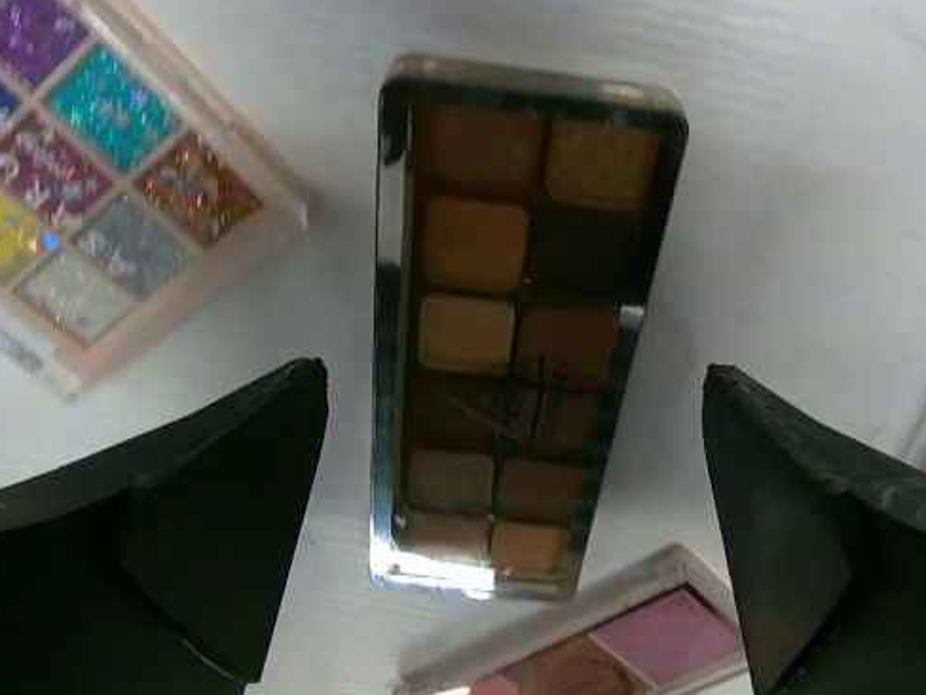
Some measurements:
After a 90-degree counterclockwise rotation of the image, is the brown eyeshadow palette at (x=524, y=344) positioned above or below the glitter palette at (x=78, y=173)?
Above
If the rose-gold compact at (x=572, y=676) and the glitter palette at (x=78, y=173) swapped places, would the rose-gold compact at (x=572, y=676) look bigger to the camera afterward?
Yes
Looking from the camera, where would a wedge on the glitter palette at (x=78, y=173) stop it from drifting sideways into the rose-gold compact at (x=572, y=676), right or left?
Right
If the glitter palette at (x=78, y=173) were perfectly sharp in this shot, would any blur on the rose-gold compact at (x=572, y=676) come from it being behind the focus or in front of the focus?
Behind the focus
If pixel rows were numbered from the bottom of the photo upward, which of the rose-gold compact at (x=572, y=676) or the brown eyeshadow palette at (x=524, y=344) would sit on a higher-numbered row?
The brown eyeshadow palette
